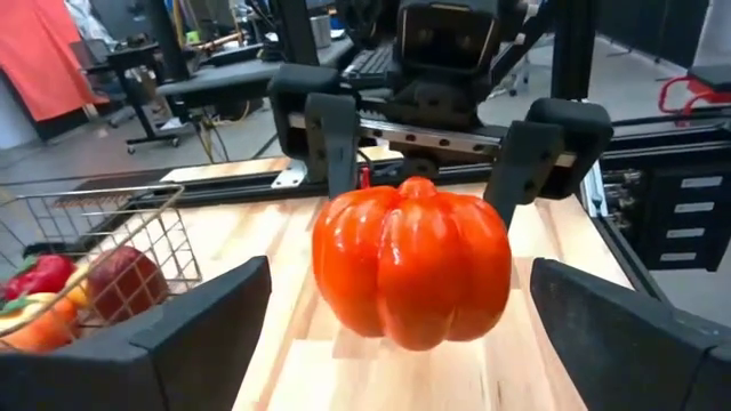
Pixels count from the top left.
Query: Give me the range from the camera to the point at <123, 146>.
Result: 418.3 centimeters
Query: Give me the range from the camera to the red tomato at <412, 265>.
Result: 11.9 centimeters
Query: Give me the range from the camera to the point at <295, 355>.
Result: 34.2 centimeters
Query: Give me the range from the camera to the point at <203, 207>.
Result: 64.2 centimeters
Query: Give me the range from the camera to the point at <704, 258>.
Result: 54.5 centimeters
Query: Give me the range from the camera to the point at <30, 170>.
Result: 404.7 centimeters
